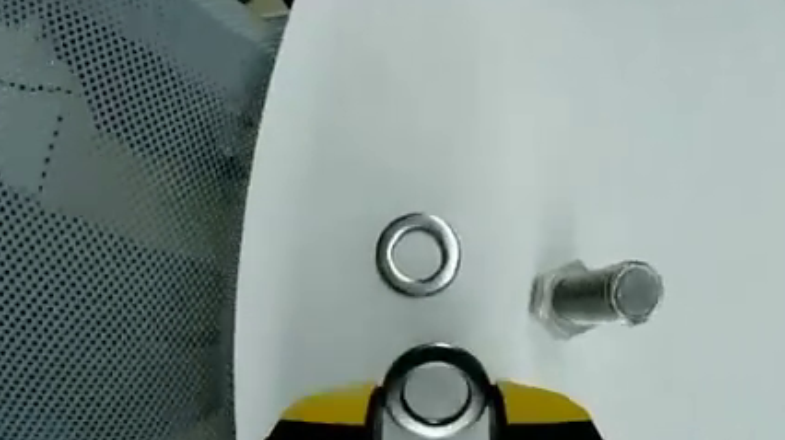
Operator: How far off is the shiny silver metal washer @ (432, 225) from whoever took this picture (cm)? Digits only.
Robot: 17
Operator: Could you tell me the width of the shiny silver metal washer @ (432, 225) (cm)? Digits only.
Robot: 4
